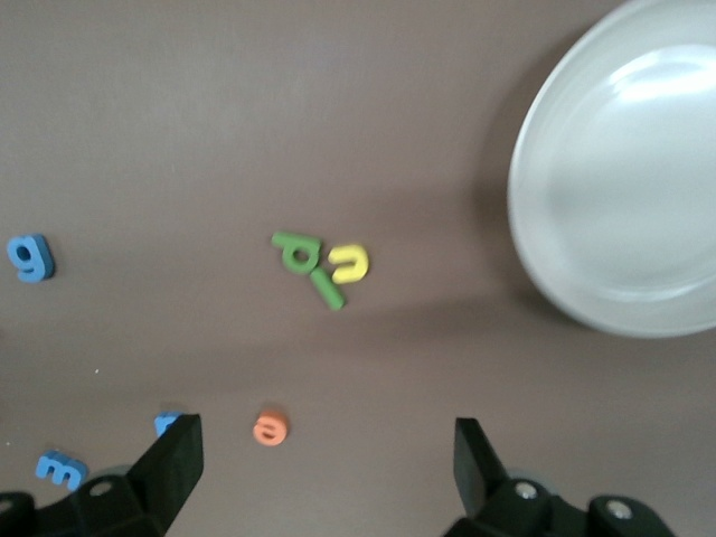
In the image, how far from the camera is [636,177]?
26.6cm

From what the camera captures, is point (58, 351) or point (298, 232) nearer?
point (298, 232)

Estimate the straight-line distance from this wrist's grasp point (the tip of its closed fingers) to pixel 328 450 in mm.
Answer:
200

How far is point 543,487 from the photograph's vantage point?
107mm

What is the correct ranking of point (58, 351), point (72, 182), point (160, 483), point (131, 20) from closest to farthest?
1. point (160, 483)
2. point (131, 20)
3. point (72, 182)
4. point (58, 351)

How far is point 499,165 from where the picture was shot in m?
0.27

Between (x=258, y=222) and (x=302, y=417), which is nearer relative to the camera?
(x=258, y=222)

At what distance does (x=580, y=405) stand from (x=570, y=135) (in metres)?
0.19

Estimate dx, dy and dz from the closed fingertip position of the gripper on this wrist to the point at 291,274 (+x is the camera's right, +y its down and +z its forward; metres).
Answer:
(-0.038, -0.057, 0.140)

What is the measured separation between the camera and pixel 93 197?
0.975 feet

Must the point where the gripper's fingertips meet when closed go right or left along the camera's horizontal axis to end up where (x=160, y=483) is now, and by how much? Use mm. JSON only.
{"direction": "left", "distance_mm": 44}

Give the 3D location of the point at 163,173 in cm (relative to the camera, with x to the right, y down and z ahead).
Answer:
(-13.2, -6.5, 28.9)

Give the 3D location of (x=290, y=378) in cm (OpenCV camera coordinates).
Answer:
(-5.3, 8.2, 32.8)

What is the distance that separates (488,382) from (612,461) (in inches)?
4.71

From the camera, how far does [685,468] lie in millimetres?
327

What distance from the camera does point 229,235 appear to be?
29.8 cm

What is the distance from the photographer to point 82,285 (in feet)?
1.04

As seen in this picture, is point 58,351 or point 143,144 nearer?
point 143,144

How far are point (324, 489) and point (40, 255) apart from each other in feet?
0.92

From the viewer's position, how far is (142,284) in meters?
0.31

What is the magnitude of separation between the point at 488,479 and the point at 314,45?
24.9 cm

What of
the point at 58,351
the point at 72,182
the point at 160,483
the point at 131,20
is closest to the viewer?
the point at 160,483

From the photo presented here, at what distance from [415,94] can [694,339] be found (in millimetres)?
254

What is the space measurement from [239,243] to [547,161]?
206mm

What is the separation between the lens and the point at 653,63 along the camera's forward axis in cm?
24.6

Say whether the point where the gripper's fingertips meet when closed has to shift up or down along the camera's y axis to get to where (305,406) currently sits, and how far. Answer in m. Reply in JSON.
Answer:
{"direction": "down", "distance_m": 0.046}

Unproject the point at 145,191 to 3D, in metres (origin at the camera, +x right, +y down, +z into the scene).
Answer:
(-0.146, -0.053, 0.293)
